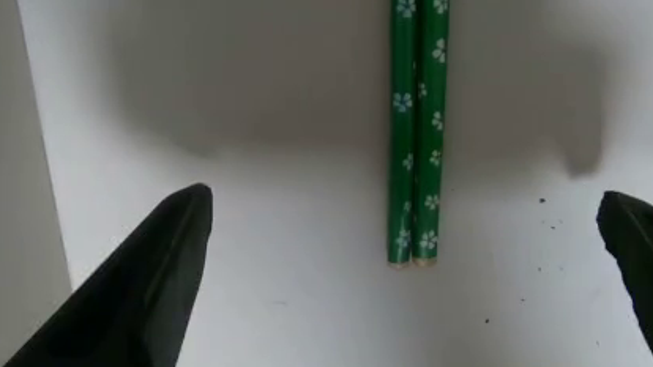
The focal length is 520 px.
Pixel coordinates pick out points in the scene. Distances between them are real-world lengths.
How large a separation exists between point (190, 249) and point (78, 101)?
59 mm

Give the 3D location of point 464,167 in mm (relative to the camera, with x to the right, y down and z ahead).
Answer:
(37, -4, 135)

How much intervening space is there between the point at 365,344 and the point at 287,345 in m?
0.025

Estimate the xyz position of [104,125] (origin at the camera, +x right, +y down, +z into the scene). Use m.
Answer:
(-0.058, -0.015, 0.143)

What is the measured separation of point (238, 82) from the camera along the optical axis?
133mm

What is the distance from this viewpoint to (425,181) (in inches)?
5.29

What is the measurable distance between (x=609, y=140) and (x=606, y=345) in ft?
0.225

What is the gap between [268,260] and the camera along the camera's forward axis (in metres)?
0.153

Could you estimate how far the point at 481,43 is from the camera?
123 millimetres

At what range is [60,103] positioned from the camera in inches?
5.54

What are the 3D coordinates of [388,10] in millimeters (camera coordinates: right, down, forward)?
(15, -41, 122)

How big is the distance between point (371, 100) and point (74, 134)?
8.0 centimetres

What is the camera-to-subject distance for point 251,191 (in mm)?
145

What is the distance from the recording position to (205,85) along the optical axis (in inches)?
5.28

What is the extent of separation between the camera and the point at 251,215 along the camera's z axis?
0.148 meters

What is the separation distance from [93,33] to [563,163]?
0.401 feet

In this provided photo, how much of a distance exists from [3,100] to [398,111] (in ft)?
0.315

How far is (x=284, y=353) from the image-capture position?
168 mm
